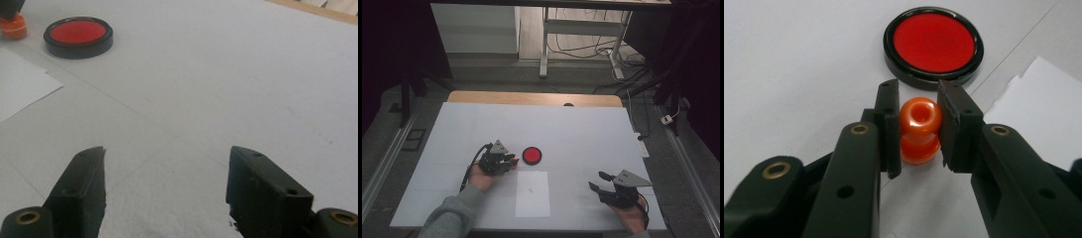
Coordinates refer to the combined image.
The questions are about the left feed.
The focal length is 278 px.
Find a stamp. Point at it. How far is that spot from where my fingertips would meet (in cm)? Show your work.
Where the fingertips would meet: pixel (164, 168), depth ≈ 11.2 cm
Stamp: pixel (10, 26), depth ≈ 27.7 cm
Ahead = object depth − fingertip depth = 27.7 − 11.2 = 16.5 cm
Right of the fingertips ≈ -14.1 cm
Down from the fingertips ≈ -13.4 cm
Distance = √(ahead² + right² + down²) = √(16.5² + (-14.1)² + (-13.4)²) = 25.5 cm
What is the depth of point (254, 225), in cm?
8.2
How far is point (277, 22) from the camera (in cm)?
32.6
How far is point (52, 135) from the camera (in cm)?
19.3
